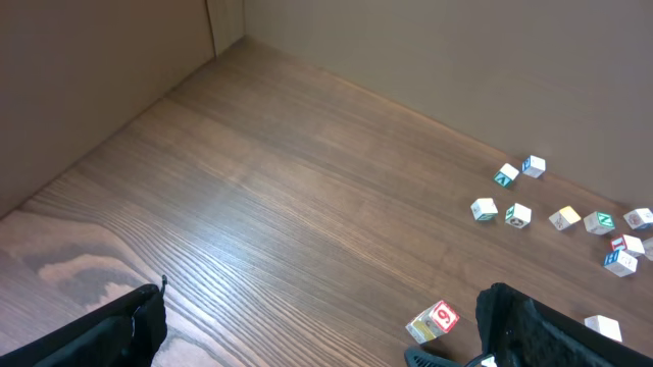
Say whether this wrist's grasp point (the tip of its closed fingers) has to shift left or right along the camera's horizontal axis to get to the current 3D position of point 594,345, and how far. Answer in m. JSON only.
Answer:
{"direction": "right", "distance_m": 0.050}

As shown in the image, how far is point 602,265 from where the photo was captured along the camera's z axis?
584 millimetres

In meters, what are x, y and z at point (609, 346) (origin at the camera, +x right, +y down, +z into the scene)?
(0.052, 0.030, 0.060)

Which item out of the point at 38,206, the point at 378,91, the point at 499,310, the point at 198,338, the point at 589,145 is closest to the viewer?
the point at 499,310

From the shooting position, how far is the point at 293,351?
0.45 meters

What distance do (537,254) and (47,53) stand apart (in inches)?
32.47

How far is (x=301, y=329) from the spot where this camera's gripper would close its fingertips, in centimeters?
41.1

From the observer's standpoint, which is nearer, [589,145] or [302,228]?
[302,228]

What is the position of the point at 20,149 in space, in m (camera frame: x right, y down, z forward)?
(-0.445, -0.051, 0.476)

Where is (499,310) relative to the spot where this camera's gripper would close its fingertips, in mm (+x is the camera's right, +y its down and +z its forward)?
(47, 0, -7)

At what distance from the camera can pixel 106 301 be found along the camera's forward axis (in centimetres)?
45.6

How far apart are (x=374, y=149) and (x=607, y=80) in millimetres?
395

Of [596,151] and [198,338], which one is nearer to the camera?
[198,338]

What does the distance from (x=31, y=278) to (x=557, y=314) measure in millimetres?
615

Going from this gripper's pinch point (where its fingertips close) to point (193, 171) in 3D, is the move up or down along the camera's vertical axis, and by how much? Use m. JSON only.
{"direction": "up", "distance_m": 0.056}

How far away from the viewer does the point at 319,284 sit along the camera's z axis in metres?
0.51

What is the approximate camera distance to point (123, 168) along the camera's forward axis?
1.885 feet

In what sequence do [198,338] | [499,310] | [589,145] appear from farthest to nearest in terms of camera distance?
[589,145] → [198,338] → [499,310]

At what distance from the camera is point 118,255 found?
492mm

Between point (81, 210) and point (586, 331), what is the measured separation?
63.8 cm

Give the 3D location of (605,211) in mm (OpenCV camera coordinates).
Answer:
(556, 55, 653)

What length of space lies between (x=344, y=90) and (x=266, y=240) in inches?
15.90

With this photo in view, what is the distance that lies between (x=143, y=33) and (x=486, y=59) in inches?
23.97

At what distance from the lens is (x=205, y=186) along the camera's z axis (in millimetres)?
576

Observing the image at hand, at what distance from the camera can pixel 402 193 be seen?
61.9 cm

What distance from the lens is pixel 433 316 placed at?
0.41m

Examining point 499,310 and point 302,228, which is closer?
point 499,310
